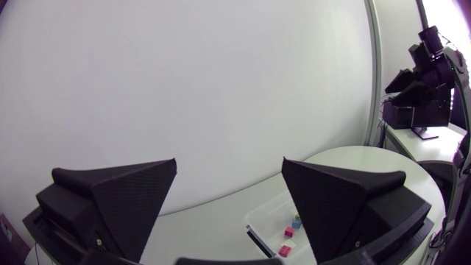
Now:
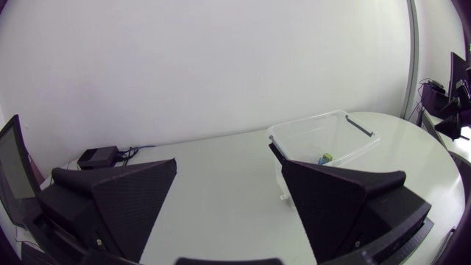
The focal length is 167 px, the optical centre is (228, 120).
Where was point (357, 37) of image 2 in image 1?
[319, 80]
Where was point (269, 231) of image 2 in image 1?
out of view
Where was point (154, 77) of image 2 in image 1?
[116, 159]
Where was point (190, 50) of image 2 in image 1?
[149, 130]
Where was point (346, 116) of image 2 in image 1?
hidden
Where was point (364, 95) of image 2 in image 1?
[327, 132]
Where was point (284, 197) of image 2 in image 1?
hidden
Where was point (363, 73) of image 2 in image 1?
[326, 113]
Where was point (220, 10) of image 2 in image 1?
[177, 81]
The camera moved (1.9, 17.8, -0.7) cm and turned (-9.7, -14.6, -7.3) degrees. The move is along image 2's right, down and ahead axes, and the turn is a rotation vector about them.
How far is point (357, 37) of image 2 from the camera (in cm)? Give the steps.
Match in image 1: (319, 80)
Lens distortion: too large to triangulate
Estimated depth: about 59.7 cm
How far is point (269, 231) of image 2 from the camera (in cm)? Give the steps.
Match in image 1: out of view, so can't triangulate
Estimated depth: about 33.1 cm
